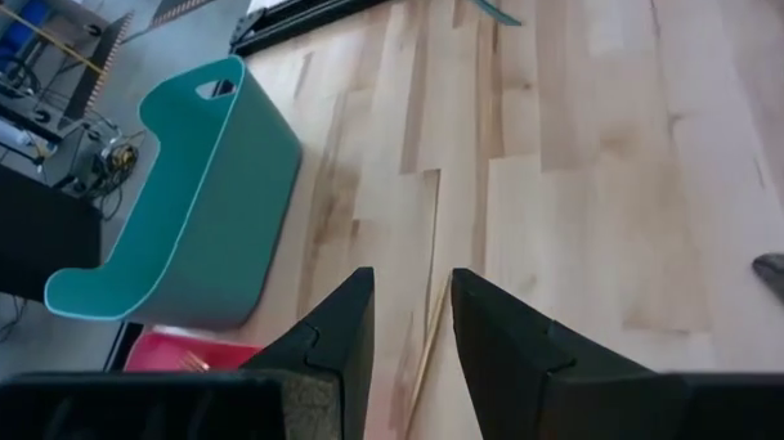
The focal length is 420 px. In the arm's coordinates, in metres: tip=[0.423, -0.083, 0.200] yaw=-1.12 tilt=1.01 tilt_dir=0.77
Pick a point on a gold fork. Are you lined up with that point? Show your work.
Gold fork: pixel (426, 344)
Where the gripper would land if it went straight down: (538, 404)
Offset right in the picture ≈ -0.072 m
Offset up in the picture ≈ 0.047 m
Picture right, in the arm's axes = (cos(yaw), sin(yaw)) = (cos(-1.12), sin(-1.12)) = (0.436, -0.900)
Picture up, in the arm's axes = (-sin(yaw), cos(yaw)) = (0.900, 0.436)
Move = offset right × picture right + offset up × picture up = -0.072 × (0.436, -0.900) + 0.047 × (0.900, 0.436) = (0.011, 0.085) m
Target = tip + move = (0.423, -0.083) + (0.011, 0.085) = (0.434, 0.002) m
Distance to move = √(0.011² + 0.085²) = 0.086 m
Lined up (within 0.02 m)? 0.086 ≥ 0.02, so no
